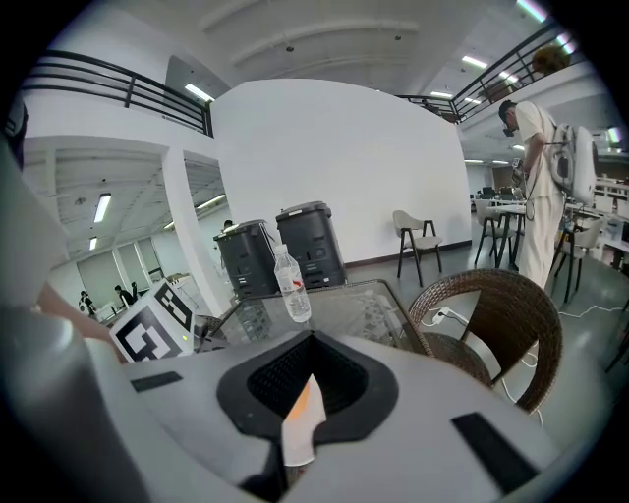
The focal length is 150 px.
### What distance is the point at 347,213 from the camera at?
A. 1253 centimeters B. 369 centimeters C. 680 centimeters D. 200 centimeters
D

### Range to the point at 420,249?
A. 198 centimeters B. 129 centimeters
B

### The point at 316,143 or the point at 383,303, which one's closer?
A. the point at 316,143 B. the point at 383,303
B

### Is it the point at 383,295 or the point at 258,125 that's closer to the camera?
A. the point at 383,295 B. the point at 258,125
A

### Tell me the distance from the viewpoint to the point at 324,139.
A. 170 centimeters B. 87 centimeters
A

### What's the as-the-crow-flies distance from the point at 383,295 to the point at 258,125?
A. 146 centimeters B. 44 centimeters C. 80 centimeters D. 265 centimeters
D

